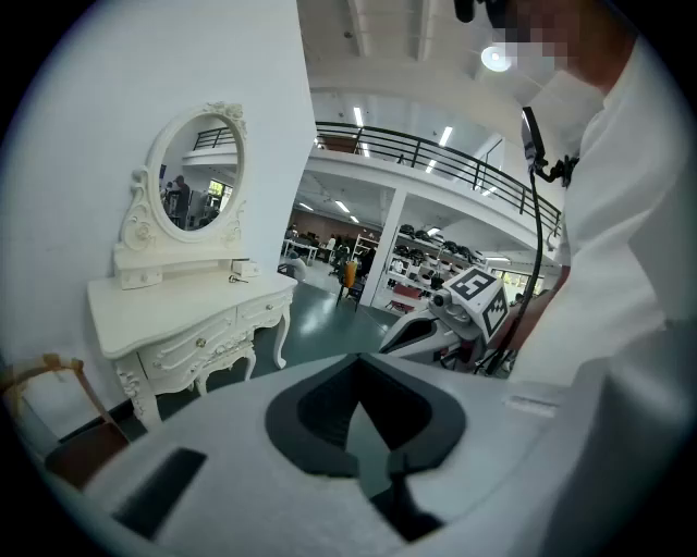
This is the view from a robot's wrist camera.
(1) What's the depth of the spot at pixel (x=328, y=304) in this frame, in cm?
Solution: 293.3 centimeters
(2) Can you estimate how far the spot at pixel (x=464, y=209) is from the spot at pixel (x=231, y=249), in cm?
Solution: 376.5 centimeters
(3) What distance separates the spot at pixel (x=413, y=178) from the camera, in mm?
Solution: 2838 millimeters
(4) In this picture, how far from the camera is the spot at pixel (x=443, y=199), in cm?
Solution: 282.9 centimeters
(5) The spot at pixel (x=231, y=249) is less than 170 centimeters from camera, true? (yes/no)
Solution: yes
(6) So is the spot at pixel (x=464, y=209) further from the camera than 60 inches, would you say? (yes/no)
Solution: yes
